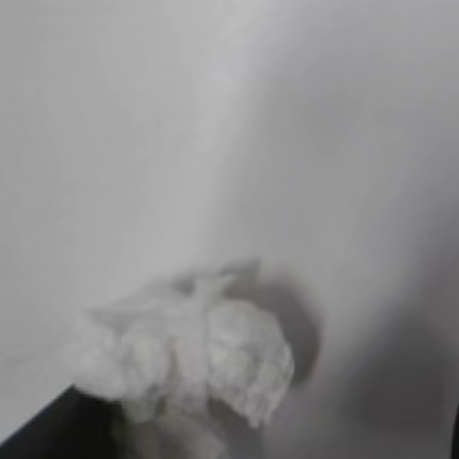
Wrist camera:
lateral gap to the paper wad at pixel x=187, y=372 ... left 18 mm
